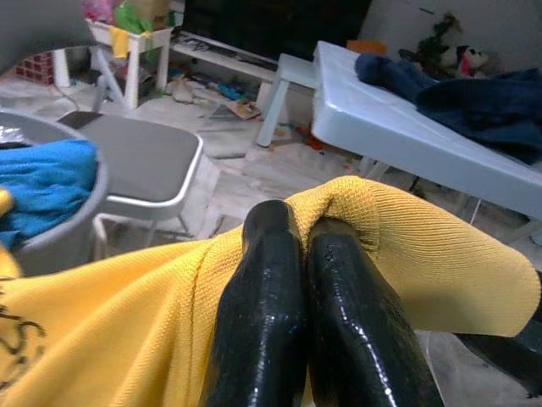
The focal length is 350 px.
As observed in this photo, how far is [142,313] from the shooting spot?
98 mm

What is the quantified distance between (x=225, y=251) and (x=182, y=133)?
0.970 metres

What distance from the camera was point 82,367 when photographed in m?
0.105

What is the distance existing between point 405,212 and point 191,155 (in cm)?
86.7

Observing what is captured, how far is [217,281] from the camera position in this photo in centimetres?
9.2

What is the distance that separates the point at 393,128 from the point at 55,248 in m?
0.402

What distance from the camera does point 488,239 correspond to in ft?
0.336

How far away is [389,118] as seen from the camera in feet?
1.474

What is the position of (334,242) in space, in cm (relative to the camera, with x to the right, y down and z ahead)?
(1.3, 0.9, 7.5)

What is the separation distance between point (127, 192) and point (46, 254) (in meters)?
0.389

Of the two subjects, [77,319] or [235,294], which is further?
[77,319]

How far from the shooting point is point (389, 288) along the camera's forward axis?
2.62 inches

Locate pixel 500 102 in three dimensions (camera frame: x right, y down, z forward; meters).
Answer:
(0.324, -0.142, 0.481)

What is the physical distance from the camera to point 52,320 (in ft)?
0.400

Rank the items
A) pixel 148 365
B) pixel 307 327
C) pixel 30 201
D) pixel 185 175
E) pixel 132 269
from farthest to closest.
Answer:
pixel 185 175 > pixel 30 201 > pixel 132 269 > pixel 148 365 > pixel 307 327

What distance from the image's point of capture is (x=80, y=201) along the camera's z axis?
0.391 m

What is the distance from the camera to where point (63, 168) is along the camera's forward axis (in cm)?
40.3

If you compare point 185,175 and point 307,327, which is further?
point 185,175

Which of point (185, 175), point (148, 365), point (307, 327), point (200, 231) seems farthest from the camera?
point (200, 231)

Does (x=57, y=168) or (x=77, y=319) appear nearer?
(x=77, y=319)

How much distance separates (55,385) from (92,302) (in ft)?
0.084

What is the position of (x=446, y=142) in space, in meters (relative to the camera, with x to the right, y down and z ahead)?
(0.226, -0.078, 0.441)

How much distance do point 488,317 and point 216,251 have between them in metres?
0.089
